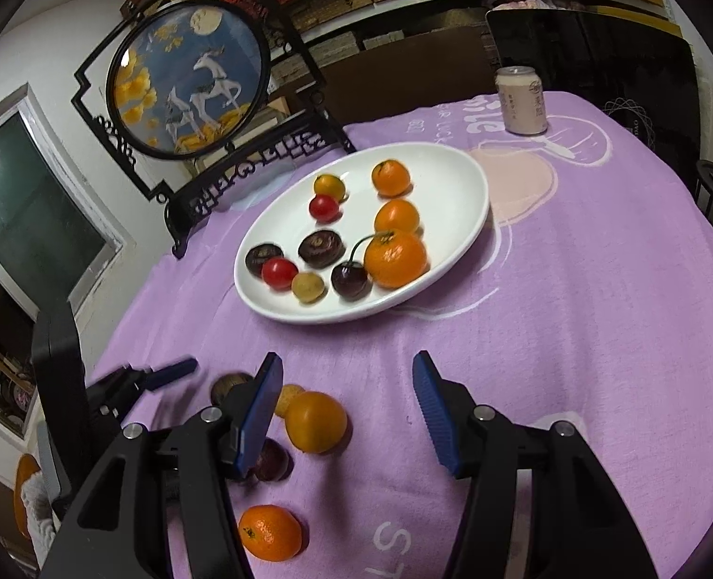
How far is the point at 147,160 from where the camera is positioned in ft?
3.500

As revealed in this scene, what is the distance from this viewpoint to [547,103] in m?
0.324

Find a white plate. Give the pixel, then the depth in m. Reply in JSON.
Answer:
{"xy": [462, 185], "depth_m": 0.246}

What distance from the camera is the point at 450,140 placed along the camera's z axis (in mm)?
351

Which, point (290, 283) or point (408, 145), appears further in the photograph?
point (408, 145)

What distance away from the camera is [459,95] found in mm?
822

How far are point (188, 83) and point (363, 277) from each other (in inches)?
17.78

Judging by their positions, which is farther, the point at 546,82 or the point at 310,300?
the point at 546,82

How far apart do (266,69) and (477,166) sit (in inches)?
14.79

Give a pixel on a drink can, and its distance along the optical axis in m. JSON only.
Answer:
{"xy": [523, 101], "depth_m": 0.258}

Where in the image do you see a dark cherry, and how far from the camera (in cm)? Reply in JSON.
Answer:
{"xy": [272, 462], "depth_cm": 14.5}

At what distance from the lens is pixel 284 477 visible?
0.154 metres

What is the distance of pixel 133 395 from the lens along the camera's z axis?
16.6 cm

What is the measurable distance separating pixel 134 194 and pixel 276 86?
2.781 ft

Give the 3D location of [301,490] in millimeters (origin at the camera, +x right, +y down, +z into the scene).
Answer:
(-33, 124, 145)

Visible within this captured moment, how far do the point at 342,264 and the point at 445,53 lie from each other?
39.43 inches

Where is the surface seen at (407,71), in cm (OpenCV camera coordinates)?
(19.0, -78.6, 81.3)

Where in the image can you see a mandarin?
(270, 532)

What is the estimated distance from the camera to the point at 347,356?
0.199 meters

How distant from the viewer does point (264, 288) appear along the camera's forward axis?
0.865 ft

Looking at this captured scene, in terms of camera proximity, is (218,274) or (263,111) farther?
(263,111)

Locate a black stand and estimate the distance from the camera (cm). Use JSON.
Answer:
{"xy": [189, 77], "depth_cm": 32.0}
